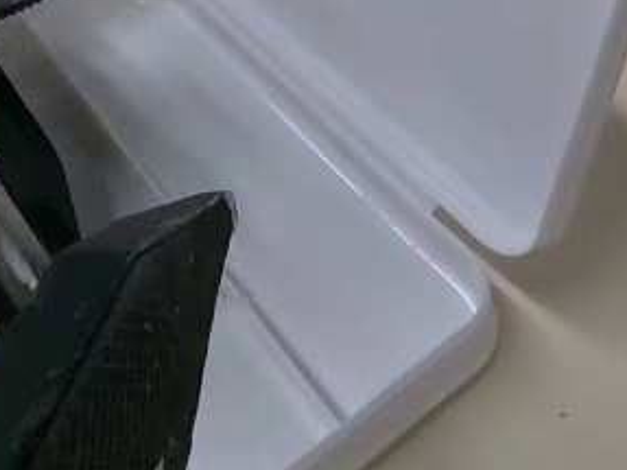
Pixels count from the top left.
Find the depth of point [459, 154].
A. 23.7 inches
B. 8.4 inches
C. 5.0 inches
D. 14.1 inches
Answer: B
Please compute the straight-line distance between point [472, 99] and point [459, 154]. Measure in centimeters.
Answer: 1.7 centimeters
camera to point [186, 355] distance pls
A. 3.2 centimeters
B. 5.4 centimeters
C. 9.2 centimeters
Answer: C
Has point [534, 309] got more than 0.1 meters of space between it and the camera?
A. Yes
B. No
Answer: A
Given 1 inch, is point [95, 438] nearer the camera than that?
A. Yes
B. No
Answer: B
